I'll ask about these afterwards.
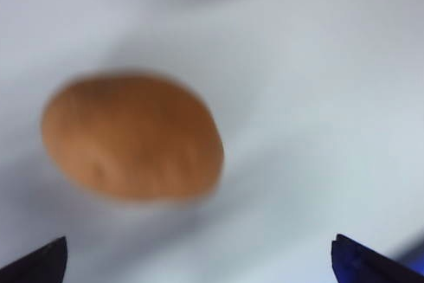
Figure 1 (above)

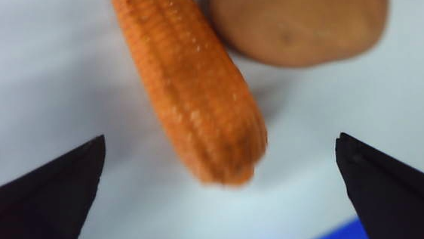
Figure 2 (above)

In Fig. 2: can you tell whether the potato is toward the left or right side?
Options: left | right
right
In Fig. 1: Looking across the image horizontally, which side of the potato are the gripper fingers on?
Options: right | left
right
